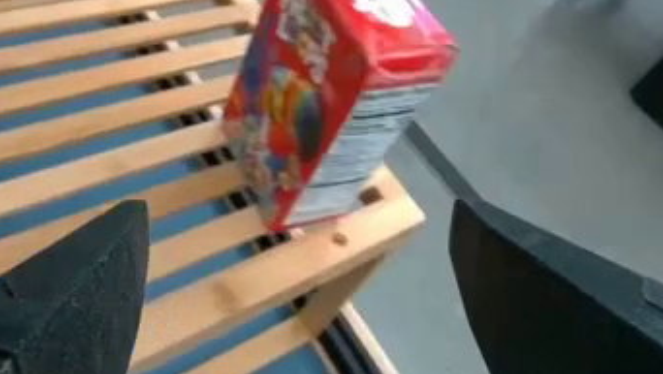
- Give the depth of point <532, 200> relative to the camera.
- approximately 191.8 centimetres
- Point <514, 134> is how far from the red box at <328, 82>?
- approximately 191.3 centimetres
- Find the distance between the red box at <328, 82> and the camera.
- approximately 24.3 centimetres
- Roughly how far is point <537, 8> from point <541, 365> in the actual scene?
- approximately 272.9 centimetres
- how much further is point <537, 8> than point <190, 12> from the cam
- approximately 220.4 centimetres
- What's the additional depth of point <514, 134> compared with point <78, 181>?
- approximately 177.9 centimetres
- What is the depth value of point <541, 365>?
- approximately 8.7 centimetres
